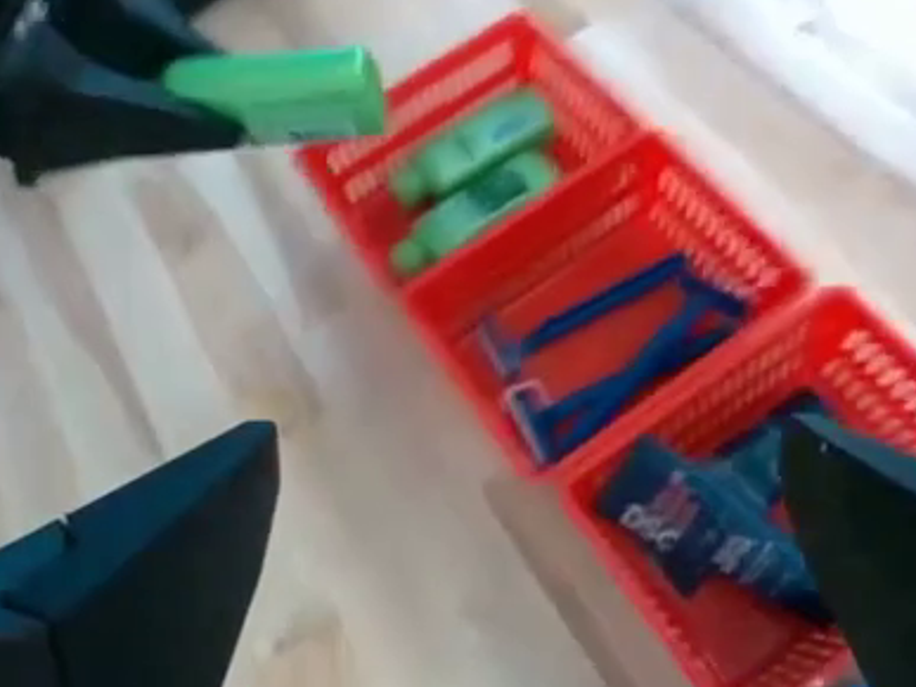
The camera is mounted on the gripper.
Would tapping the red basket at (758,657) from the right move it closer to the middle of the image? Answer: yes
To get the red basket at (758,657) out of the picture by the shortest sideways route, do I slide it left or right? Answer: right
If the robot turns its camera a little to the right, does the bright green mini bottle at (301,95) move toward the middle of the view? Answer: no
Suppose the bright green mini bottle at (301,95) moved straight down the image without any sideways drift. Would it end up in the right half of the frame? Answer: no
